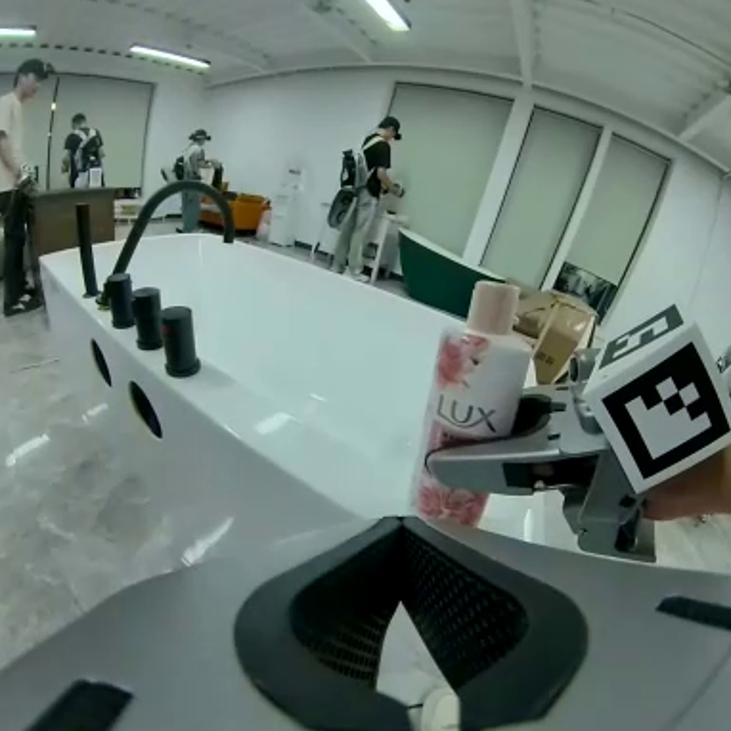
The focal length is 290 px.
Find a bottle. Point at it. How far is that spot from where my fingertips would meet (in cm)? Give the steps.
Where the fingertips would meet: pixel (417, 506), depth ≈ 11.0 cm
Bottle: pixel (483, 362), depth ≈ 17.3 cm
Forward = object depth - fingertip depth = 17.3 - 11.0 = 6.3 cm
Right of the fingertips ≈ 4.5 cm
Down from the fingertips ≈ -6.0 cm
Straight-line distance = sqrt(forward^2 + right^2 + down^2) = sqrt(6.3^2 + 4.5^2 + (-6.0)^2) = 9.8 cm
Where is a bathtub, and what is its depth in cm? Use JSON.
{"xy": [295, 431], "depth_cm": 30.8}
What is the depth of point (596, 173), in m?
2.47
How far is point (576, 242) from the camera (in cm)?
288.7
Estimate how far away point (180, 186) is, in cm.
42.3
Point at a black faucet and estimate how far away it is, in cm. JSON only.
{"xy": [177, 186], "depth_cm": 41.7}
